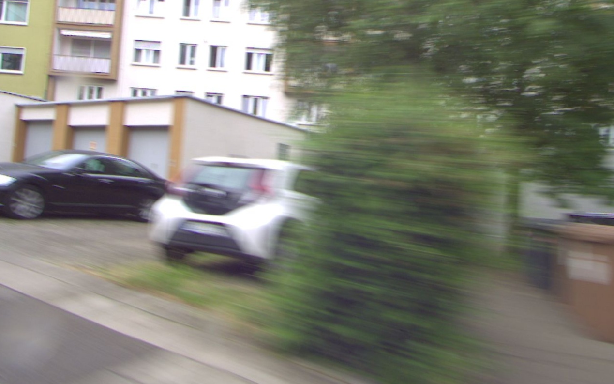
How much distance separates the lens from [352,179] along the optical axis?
350 centimetres

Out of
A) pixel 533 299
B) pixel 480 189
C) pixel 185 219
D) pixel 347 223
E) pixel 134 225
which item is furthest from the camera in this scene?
pixel 134 225

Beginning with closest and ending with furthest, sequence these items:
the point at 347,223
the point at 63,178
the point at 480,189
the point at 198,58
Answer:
the point at 480,189, the point at 347,223, the point at 63,178, the point at 198,58

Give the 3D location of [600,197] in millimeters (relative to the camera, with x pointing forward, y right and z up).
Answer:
(8899, 5471, -89)

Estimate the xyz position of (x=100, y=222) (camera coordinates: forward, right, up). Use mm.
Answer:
(10466, -4505, -650)

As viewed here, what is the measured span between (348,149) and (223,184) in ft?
8.94

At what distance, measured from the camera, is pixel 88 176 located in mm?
10074

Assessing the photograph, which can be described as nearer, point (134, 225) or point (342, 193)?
point (342, 193)

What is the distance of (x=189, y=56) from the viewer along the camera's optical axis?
27.4 meters

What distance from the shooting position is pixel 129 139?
1715 centimetres

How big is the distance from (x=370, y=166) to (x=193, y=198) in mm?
3071

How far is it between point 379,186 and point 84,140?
17907mm

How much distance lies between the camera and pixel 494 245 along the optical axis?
329 centimetres

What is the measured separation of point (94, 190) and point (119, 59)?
19571 mm

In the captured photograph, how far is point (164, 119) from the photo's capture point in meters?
16.1

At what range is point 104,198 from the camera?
10.5 metres

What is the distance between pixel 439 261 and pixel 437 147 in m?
0.75

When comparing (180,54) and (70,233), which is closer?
(70,233)

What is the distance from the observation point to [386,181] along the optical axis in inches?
132

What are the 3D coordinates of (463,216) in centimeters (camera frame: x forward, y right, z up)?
(332, 109, -16)

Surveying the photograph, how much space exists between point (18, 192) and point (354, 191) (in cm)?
793

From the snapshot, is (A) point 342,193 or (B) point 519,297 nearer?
(A) point 342,193

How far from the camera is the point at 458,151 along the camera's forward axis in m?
3.32
